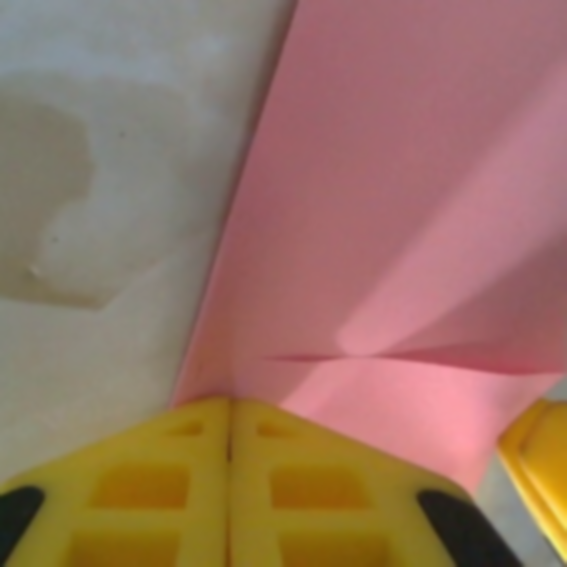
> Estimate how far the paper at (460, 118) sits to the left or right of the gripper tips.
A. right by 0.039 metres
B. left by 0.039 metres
A
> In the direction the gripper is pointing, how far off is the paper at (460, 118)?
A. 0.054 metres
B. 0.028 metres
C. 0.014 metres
B
